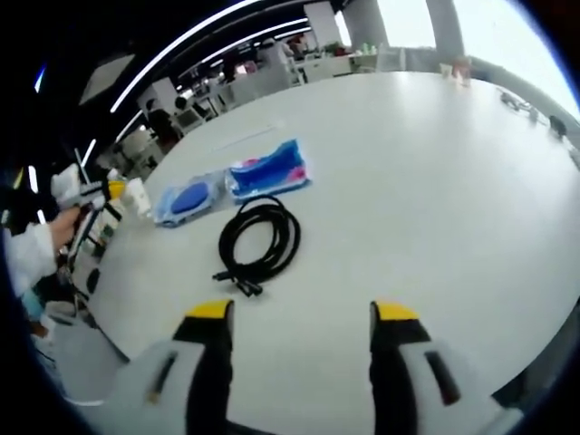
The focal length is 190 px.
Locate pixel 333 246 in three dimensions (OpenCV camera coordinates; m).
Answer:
(0.036, 0.027, 0.194)

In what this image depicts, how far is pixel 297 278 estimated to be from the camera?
0.600 ft

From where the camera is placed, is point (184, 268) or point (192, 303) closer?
point (192, 303)

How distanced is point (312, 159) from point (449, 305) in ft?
0.931

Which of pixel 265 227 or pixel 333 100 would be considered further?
pixel 333 100

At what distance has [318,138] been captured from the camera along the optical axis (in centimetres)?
35.1

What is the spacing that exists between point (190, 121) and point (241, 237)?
120.57 inches

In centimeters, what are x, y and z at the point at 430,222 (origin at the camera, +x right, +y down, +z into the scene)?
(14.3, 0.2, 16.9)

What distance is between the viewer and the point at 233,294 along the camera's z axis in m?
0.193

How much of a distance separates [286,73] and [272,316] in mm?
1370

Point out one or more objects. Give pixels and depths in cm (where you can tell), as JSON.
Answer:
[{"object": "white table", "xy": [436, 180], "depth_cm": 19.9}, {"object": "bottle", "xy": [137, 194], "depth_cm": 30.2}, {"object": "pad packet", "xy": [189, 199], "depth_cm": 34.3}, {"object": "cable", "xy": [259, 240]}]

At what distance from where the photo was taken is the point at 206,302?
19.5cm

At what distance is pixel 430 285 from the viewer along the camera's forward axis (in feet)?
0.436

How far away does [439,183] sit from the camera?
0.195 m

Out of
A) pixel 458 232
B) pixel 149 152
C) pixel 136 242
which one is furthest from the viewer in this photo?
pixel 149 152

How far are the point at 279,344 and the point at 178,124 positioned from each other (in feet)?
10.937

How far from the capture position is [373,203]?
0.692ft

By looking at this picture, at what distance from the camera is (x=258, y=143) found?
42.9 cm
